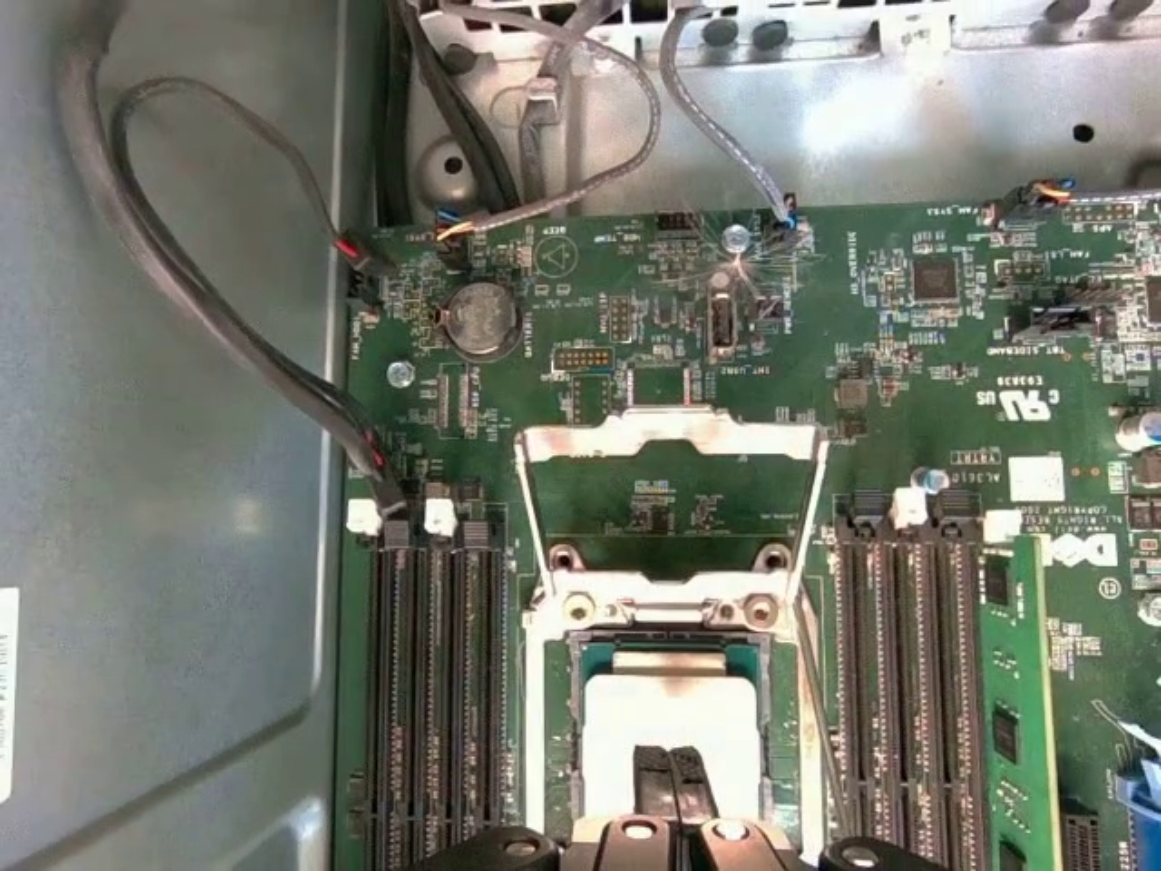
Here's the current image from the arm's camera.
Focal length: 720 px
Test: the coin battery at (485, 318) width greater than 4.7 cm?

Nope.

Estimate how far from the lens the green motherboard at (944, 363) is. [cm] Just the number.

18.9

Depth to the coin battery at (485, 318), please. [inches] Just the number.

7.8

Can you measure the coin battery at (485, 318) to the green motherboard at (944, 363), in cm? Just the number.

12.3

